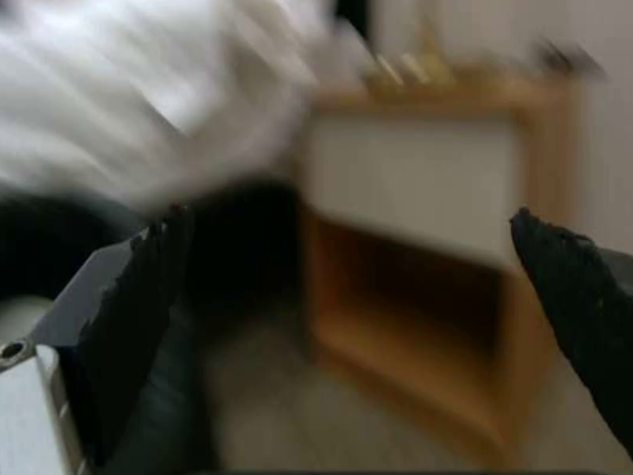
Input: Where along the depth axis is point x=202, y=59, counting from the camera (inches)? Just the number.
Output: 19.6
Input: Where along the depth axis is point x=31, y=158, counting from the camera (inches)? Just the number.
Output: 17.1
Input: Where along the depth axis is point x=38, y=47, counting from the camera (inches)? Just the number.
Output: 18.0
Input: Where along the depth axis is point x=357, y=308, counting from the camera (inches)? Just the number.
Output: 33.0
Input: Where along the depth axis is point x=243, y=453, counting from the camera (inches)? Just the number.
Output: 26.4
Input: Where along the depth axis is point x=218, y=389, counting from the camera (inches)? Just the number.
Output: 31.3
Input: If I'm looking through this camera, how far away is point x=532, y=182 (inches)? Just the number.
Output: 18.5
